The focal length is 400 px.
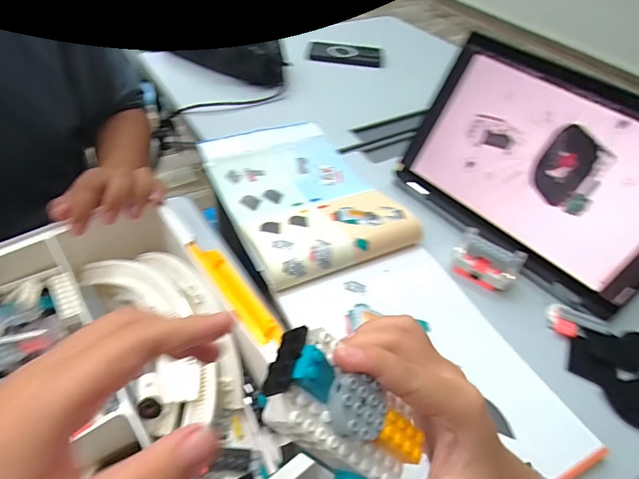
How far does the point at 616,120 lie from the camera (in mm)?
416

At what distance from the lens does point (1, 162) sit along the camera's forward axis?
0.496 meters

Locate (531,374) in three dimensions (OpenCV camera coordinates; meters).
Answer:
(0.203, 0.130, 0.399)

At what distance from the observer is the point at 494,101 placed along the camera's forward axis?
488 mm

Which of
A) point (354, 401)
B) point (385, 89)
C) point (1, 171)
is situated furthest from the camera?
point (385, 89)

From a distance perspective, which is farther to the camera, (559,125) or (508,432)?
(559,125)

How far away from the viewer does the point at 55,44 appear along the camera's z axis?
490mm

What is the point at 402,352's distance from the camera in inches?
8.73

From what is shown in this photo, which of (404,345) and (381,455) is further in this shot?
(404,345)

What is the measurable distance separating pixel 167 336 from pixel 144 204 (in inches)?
10.22

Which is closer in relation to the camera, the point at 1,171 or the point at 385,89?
the point at 1,171

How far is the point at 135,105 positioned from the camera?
63.5cm

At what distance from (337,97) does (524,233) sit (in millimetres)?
424

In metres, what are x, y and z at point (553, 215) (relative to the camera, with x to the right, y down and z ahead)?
(0.259, -0.027, 0.463)

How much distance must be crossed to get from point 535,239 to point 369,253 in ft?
0.636

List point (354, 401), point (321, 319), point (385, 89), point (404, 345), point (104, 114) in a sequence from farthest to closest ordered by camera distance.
point (385, 89) > point (104, 114) > point (321, 319) > point (404, 345) > point (354, 401)

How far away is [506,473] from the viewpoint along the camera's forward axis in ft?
0.708

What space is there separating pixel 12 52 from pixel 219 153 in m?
0.264

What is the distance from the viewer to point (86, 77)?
538 mm

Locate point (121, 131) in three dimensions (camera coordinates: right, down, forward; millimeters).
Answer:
(-294, -160, 584)

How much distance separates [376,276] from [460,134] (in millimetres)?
214

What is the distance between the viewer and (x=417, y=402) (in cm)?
20.1

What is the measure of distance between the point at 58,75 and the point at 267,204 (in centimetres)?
31.7
